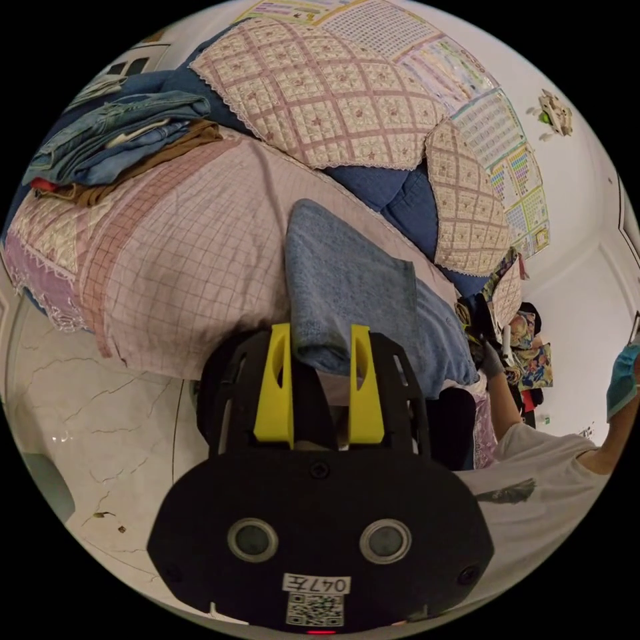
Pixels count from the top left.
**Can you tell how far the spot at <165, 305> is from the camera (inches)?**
10.1

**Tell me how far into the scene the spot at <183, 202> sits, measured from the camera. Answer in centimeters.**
30.4

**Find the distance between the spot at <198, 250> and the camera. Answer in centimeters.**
30.1

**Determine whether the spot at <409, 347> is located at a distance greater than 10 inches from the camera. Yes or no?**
Yes

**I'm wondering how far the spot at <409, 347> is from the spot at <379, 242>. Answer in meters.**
0.536

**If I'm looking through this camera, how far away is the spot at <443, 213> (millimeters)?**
1022

